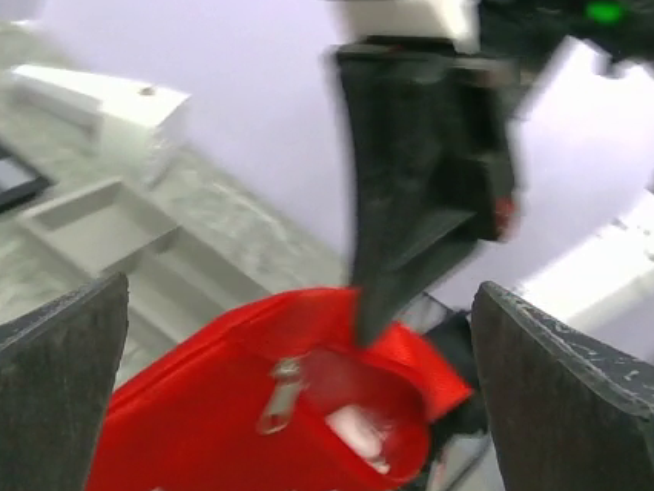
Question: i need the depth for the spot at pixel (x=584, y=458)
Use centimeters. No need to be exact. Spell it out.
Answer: nine centimetres

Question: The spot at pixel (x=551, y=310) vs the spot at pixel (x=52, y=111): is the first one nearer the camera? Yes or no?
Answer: yes

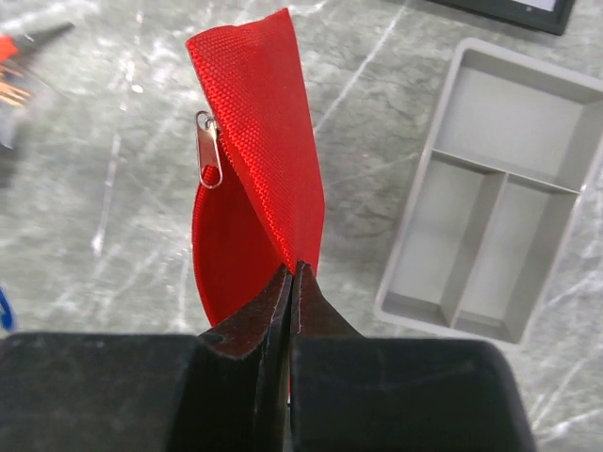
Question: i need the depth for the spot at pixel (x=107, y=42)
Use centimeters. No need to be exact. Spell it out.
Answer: thirty centimetres

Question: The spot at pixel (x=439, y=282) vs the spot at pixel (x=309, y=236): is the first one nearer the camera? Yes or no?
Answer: no

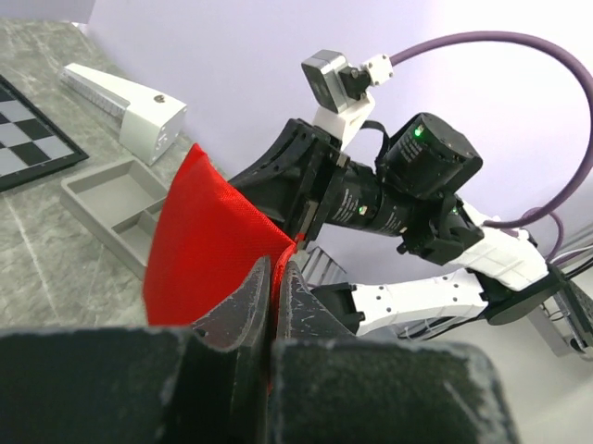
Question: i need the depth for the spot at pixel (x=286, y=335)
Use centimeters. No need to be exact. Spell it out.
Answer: eight centimetres

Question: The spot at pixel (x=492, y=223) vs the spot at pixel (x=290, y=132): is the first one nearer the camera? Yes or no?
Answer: no

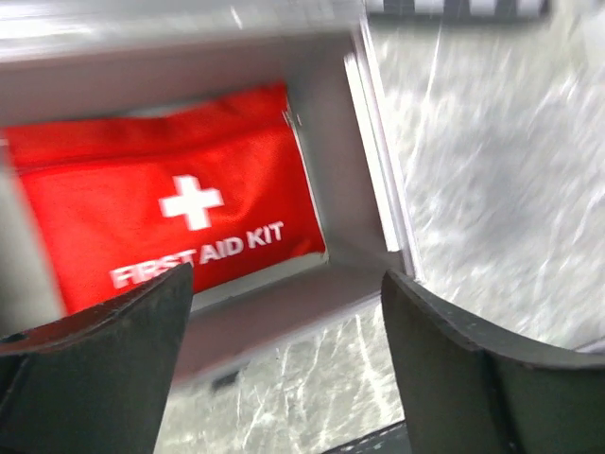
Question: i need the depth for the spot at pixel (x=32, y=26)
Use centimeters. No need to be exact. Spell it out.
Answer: fourteen centimetres

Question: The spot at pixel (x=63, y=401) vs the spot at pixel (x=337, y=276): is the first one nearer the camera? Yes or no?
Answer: yes

